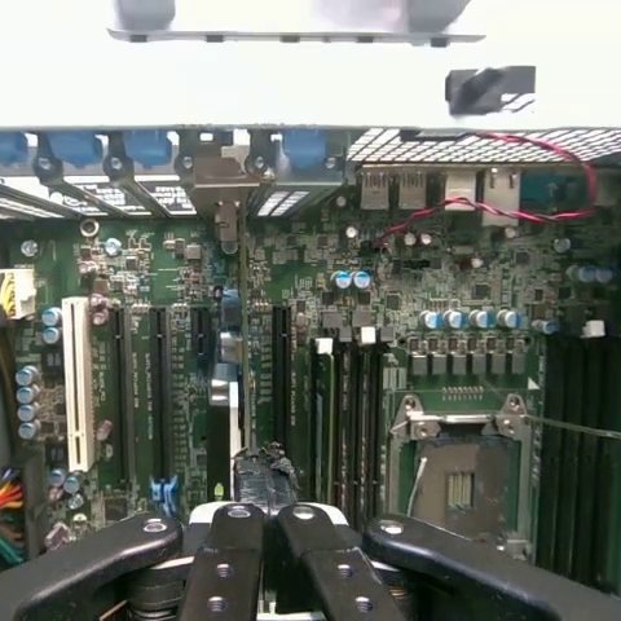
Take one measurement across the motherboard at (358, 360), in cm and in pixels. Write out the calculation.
Physical size ≈ 27.8 cm
Edge pixels: (16, 351), (553, 366)
Size in pixels = √((553 - 16)² + (366 - 351)²) = 537 px
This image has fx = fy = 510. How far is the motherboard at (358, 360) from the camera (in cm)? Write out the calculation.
Depth = focal length × physical size / size in pixels = 510 × 27.8 / 537 = 26.4 cm
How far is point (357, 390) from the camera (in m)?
0.26
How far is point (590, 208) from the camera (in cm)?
25.8
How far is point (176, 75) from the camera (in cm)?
10.3
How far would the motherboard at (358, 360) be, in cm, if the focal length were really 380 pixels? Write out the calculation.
Depth = focal length × physical size / size in pixels = 380 × 27.8 / 537 = 19.7 cm
